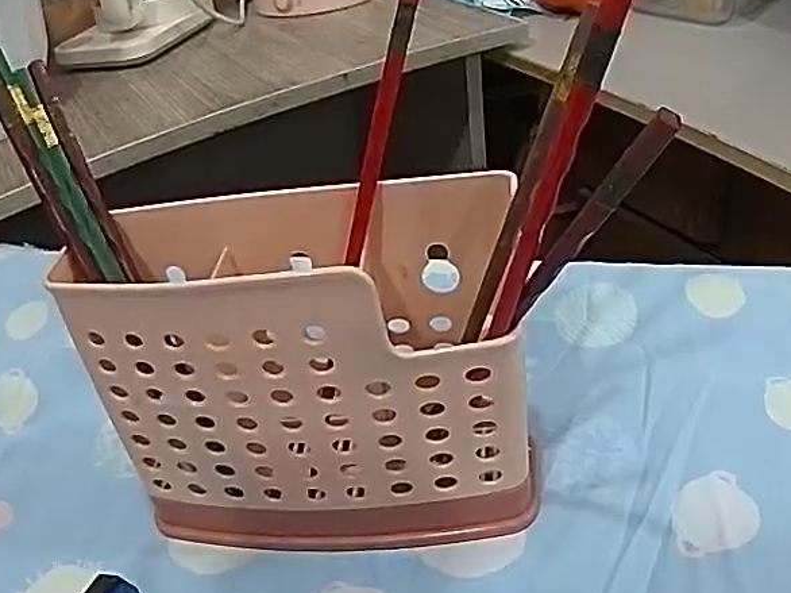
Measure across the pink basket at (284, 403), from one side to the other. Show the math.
Physical size ~ 15.7 cm
Opposite edges: (276, 192), (310, 547)
Apparent size = sqrt((310 - 276)**2 + (547 - 192)**2) = 357 px
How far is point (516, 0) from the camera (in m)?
0.857
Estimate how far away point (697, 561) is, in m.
0.344
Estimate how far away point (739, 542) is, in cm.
34.8
